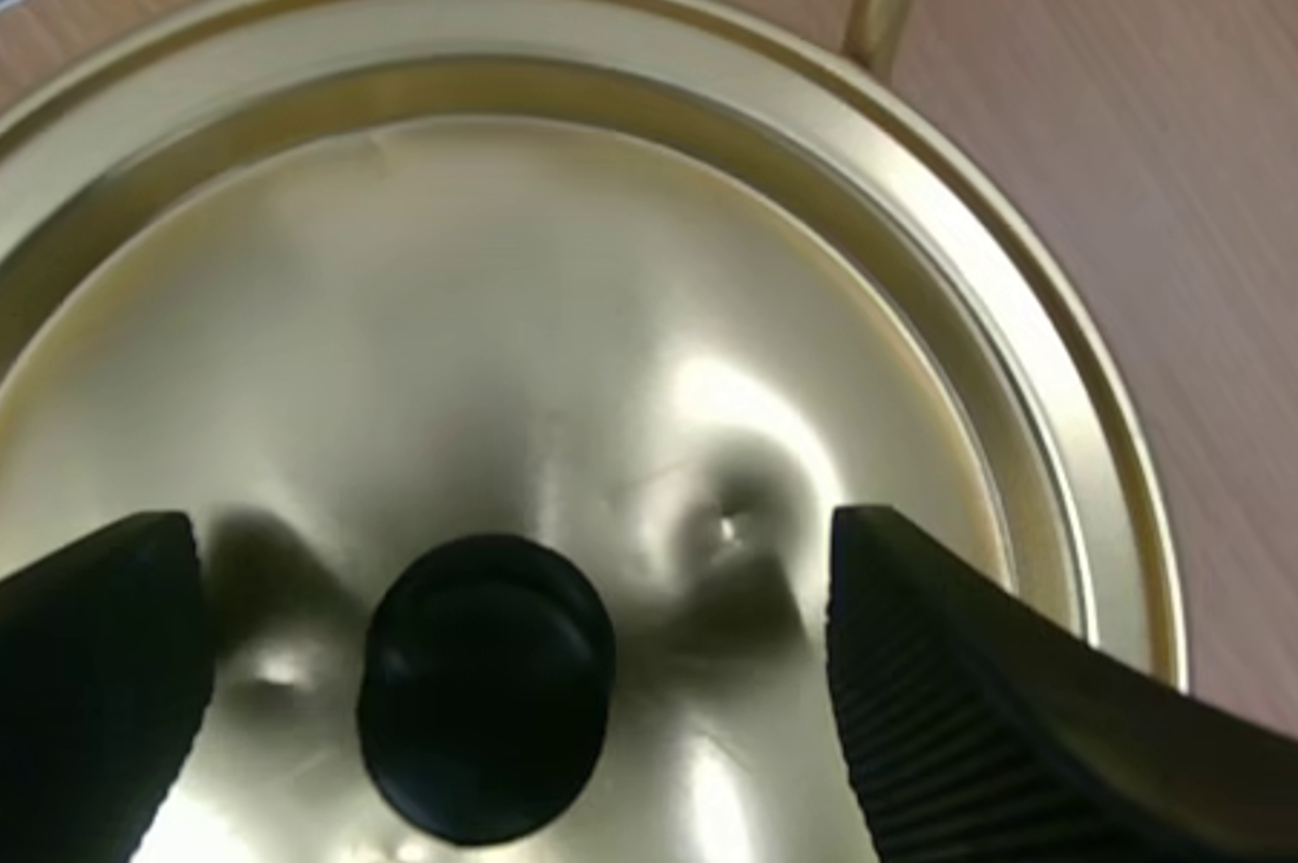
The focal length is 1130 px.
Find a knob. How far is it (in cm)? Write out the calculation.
Pixel: (487, 688)
Edge pixels: (363, 674), (609, 708)
Apparent span = sqrt((609 - 363)^2 + (708 - 674)^2) = 248 px
True span: about 2.6 cm
Depth = focal length * true span / apparent span = 1130 * 2.6 / 248 = 11.8 cm
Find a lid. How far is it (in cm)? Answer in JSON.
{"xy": [559, 297], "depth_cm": 14.2}
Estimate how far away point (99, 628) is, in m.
0.101
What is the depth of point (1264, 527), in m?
0.214
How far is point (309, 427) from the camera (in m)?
0.137
